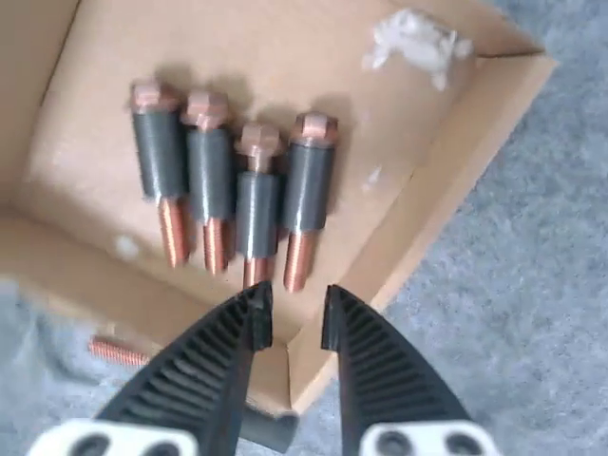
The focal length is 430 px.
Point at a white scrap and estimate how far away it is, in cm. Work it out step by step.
Position in the image: (413, 39)
Opposite edges: (374, 33), (457, 59)
Size in the image = √((457 - 374)² + (59 - 33)²) = 87 px
Physical size ≈ 3.2 cm
Distance from the camera = focal length × physical size / size in the image = 430 × 3.2 / 87 = 15.8 cm
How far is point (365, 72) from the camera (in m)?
0.166
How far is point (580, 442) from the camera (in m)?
0.210
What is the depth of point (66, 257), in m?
0.176
